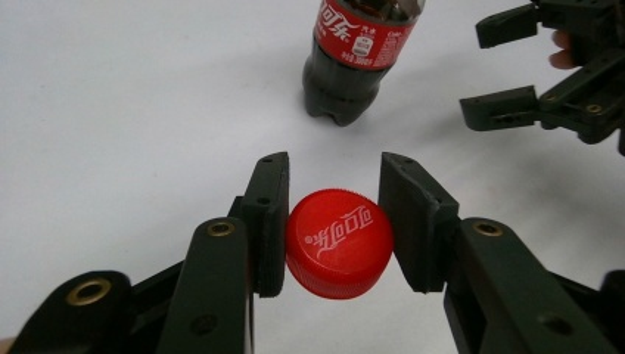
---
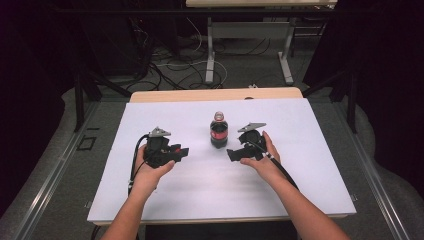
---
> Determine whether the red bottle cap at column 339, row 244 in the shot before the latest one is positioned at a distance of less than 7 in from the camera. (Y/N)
Y.
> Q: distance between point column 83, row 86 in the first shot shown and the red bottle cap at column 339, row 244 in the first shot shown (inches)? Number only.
9.5
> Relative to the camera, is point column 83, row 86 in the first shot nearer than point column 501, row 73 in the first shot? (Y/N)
Y.
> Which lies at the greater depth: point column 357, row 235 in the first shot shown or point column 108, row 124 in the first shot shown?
point column 108, row 124 in the first shot shown
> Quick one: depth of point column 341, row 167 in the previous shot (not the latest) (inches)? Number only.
9.8
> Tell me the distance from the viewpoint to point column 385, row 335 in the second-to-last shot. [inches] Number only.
7.8
